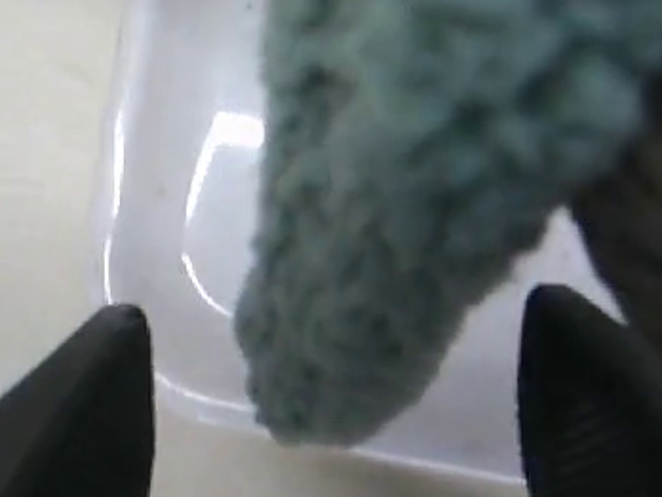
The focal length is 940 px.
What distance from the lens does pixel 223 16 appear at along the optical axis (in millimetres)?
192

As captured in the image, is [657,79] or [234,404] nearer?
[657,79]

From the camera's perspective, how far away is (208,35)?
0.631 ft

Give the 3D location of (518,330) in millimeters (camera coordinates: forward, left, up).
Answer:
(181, -35, -15)

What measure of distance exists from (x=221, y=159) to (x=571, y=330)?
0.338 feet

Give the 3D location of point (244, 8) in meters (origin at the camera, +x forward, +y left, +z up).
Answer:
(0.191, 0.018, 0.050)

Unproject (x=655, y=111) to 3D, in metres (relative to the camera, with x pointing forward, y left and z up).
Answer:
(0.063, -0.022, 0.009)

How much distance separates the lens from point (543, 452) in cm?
11.3

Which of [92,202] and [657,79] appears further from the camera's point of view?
[92,202]

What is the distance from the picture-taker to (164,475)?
0.190 meters

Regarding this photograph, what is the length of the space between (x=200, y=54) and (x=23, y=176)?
4.6 cm

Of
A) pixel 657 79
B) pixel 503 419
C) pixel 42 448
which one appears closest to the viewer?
pixel 657 79

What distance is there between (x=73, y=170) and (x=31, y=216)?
13 millimetres

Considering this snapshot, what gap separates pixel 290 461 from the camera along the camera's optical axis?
0.611ft

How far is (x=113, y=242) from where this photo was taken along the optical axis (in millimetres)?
193

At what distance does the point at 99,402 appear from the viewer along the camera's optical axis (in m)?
0.096

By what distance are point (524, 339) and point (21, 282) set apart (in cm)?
11.9

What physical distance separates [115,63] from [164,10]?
0.016 m

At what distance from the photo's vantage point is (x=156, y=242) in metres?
0.192

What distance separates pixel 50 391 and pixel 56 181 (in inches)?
4.37

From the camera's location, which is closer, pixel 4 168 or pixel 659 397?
pixel 659 397

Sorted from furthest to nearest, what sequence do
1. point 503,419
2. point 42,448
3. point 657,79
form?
point 503,419 > point 42,448 > point 657,79

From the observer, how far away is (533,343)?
11.2 centimetres
